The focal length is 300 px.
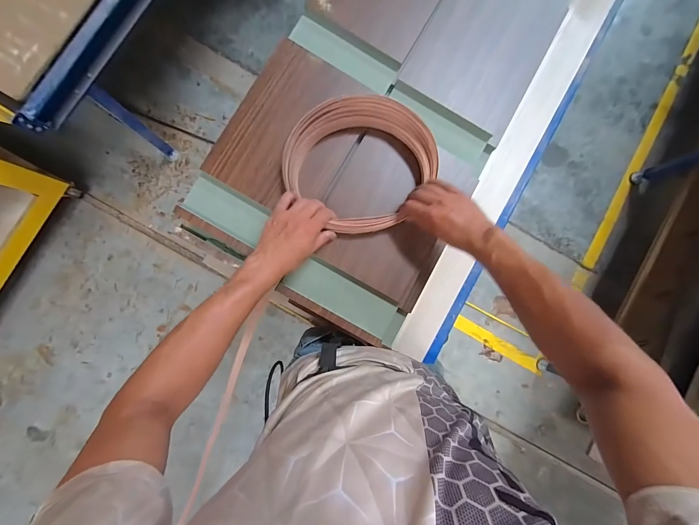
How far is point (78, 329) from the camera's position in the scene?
1277 mm

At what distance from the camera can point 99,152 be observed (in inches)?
52.97

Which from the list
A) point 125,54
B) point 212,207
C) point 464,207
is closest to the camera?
point 464,207

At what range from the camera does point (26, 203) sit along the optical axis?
110.0cm

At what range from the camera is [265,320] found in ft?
4.312

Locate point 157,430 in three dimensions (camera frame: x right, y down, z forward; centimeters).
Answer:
(-19.6, 17.1, 30.4)

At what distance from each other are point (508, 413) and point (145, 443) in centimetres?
149.6

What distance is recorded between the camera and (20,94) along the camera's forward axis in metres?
0.769

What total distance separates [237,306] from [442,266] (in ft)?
1.777

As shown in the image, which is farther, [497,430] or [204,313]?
[497,430]

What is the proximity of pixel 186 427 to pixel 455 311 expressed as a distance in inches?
46.74

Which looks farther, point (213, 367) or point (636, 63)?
point (636, 63)

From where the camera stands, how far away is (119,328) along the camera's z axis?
129.4 centimetres

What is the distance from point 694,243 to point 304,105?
5.161 ft

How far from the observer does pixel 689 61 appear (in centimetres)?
146.4

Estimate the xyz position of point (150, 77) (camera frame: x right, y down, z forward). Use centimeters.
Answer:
(-90.6, -84.0, 135.7)

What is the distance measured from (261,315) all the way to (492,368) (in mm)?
1076

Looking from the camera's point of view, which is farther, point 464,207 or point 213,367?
point 464,207

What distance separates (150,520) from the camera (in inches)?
8.88

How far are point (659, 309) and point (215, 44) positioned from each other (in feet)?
7.154

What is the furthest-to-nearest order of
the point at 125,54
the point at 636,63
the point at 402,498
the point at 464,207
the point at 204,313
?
the point at 636,63 → the point at 125,54 → the point at 464,207 → the point at 204,313 → the point at 402,498

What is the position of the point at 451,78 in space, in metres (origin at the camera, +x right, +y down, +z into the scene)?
(0.198, -0.356, 0.579)

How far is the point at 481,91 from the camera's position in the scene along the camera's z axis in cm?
58.5
